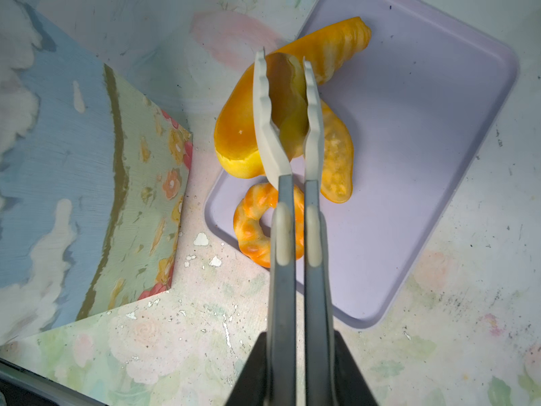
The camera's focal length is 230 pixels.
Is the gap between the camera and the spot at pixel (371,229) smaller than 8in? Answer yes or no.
no

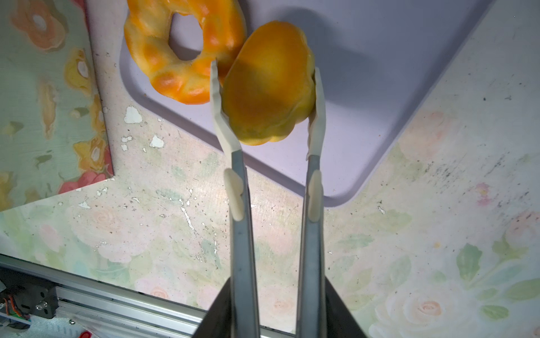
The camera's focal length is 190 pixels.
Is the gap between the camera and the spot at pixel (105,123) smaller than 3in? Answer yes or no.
no

